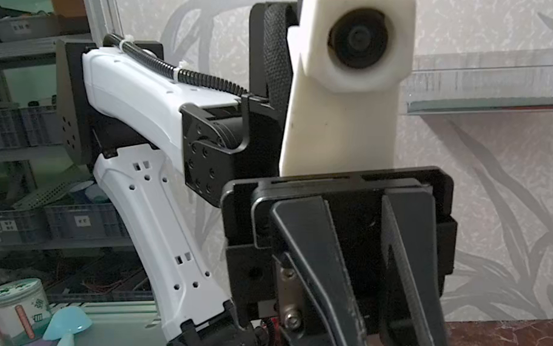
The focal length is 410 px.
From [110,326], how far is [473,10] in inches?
31.96

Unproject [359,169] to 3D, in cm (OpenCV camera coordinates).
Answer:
(3.8, -0.1, 18.1)

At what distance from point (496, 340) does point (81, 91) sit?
60.1cm

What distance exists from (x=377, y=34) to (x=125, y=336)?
0.771 metres

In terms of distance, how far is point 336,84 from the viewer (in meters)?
0.147

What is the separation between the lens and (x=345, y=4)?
12.6 centimetres

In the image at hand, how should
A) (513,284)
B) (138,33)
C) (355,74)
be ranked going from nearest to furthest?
1. (355,74)
2. (513,284)
3. (138,33)

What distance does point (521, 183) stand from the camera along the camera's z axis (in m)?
0.623

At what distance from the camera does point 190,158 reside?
12.08 inches

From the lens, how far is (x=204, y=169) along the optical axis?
295 mm

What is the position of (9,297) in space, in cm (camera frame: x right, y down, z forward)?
(-44.4, 20.7, 81.4)

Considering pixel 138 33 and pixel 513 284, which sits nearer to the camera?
pixel 513 284

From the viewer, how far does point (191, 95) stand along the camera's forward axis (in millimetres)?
366

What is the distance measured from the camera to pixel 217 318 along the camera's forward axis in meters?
0.458

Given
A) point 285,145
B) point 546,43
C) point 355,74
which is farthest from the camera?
point 546,43

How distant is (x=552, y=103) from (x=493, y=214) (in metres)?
0.223

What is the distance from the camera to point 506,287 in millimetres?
658

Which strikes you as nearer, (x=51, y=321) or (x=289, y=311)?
(x=289, y=311)

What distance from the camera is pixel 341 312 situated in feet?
0.394

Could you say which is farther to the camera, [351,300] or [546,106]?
[546,106]

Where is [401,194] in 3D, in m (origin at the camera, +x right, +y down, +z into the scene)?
(0.050, 0.008, 0.157)

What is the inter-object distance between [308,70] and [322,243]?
5.4 cm

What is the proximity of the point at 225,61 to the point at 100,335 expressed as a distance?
19.88 inches
